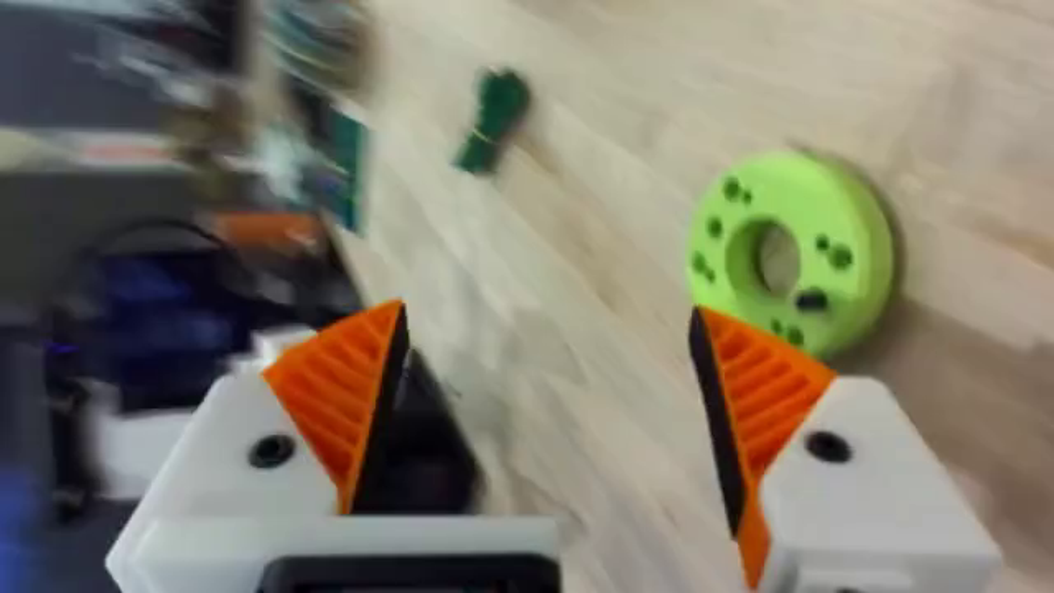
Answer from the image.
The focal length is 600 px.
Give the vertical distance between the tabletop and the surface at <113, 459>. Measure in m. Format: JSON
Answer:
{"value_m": 0.272}
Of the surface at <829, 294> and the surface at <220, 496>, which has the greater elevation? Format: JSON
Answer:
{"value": "surface at <220, 496>"}
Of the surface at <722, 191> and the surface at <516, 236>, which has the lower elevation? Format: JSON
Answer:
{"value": "surface at <516, 236>"}
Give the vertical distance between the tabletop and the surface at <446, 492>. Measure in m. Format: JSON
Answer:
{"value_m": 0.018}
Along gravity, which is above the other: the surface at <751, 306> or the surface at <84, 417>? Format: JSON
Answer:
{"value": "surface at <84, 417>"}
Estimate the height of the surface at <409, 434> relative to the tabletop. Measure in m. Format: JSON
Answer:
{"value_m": 0.040}
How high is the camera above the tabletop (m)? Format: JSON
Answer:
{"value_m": 0.233}
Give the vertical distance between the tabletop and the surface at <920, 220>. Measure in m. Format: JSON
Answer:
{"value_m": 0.000}
